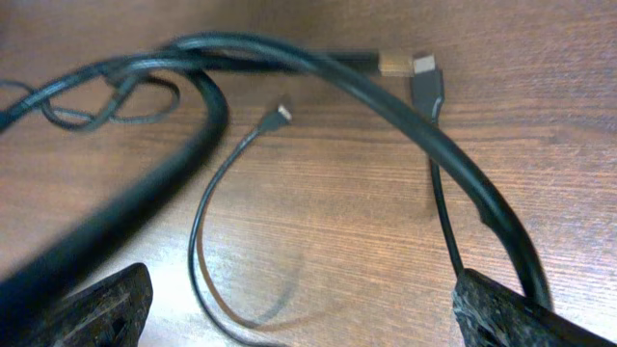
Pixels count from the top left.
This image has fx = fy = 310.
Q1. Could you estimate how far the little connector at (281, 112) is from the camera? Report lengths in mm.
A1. about 275 millimeters

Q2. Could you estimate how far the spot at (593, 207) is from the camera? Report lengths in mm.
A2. about 177 millimeters

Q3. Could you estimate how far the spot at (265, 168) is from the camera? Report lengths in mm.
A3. about 282 millimeters

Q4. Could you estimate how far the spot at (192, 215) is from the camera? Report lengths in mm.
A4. about 324 millimeters

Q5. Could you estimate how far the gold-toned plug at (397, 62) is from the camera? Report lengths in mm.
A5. about 229 millimeters

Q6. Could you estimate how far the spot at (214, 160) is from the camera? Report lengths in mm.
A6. about 311 millimeters

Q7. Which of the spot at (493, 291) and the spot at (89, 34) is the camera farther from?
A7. the spot at (89, 34)

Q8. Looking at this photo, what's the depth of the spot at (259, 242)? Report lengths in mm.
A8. about 285 millimeters

